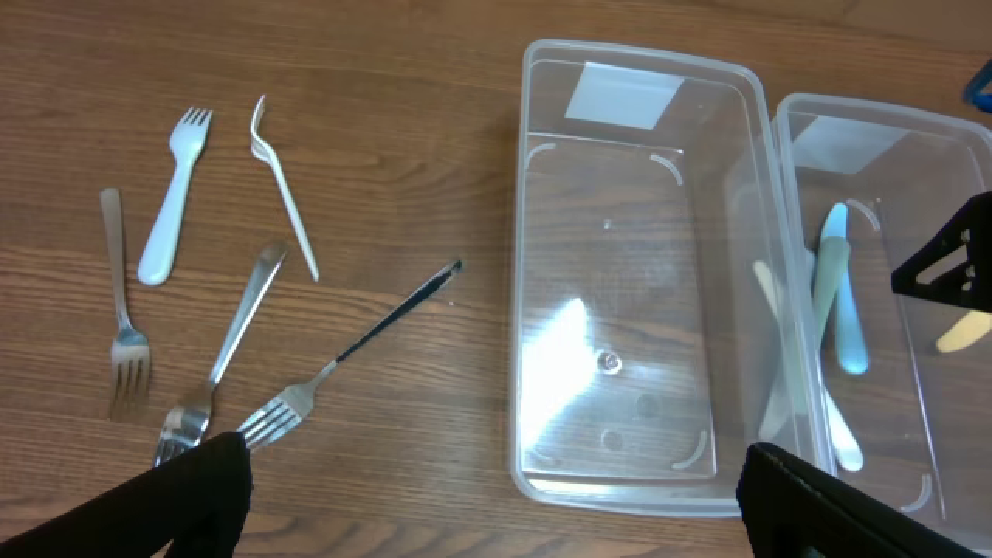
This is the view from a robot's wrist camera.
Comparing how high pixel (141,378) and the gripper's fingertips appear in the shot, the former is higher.
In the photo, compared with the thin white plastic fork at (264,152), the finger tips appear lower.
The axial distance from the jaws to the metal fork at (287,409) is 20 centimeters.
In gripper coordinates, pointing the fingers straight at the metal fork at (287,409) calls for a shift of 15 centimeters to the left and 16 centimeters down.
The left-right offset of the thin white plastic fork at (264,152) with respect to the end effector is 19 centimeters to the left.
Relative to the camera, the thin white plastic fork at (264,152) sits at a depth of 41 centimeters.
